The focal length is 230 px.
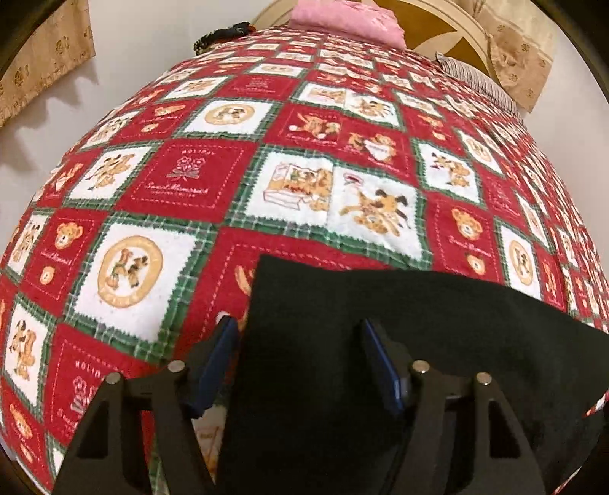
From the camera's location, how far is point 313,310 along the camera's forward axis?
4.44 inches

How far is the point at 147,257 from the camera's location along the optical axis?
0.12 meters

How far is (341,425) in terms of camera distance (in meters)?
0.09

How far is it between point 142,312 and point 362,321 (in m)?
0.11

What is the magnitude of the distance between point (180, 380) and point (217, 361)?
0.02 m

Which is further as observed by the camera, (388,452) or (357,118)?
(357,118)

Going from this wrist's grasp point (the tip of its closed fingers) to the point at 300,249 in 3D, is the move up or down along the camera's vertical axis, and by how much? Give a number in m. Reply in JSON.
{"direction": "up", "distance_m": 0.041}

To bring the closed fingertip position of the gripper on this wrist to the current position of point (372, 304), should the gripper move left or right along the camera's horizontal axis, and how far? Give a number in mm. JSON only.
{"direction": "right", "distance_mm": 38}

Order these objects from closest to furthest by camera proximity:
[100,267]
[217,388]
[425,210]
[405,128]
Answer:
1. [217,388]
2. [100,267]
3. [425,210]
4. [405,128]

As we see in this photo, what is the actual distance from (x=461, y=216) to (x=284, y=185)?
0.15m

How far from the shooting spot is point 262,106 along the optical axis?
0.664ft

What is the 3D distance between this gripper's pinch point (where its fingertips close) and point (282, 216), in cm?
6.2

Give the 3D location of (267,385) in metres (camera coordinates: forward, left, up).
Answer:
(0.095, 0.014, -0.056)

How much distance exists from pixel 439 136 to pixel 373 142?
0.391ft

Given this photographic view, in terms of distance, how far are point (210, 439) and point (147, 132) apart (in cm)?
25.4

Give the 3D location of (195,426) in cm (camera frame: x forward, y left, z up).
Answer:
(8.0, 4.7, -7.6)

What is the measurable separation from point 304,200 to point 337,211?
0.02 meters

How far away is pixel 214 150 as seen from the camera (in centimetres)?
16.2

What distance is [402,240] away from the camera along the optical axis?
142mm

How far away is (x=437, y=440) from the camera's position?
0.04m

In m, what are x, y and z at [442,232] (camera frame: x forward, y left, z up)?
(0.150, -0.107, 0.021)

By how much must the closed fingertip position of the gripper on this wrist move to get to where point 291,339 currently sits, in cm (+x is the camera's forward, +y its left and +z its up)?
(-2.6, 0.3, -0.2)

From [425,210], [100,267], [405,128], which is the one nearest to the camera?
[100,267]

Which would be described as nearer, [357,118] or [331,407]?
[331,407]

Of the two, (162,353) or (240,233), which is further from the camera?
(240,233)

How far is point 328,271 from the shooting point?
0.12 metres

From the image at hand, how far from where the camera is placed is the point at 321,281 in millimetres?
121
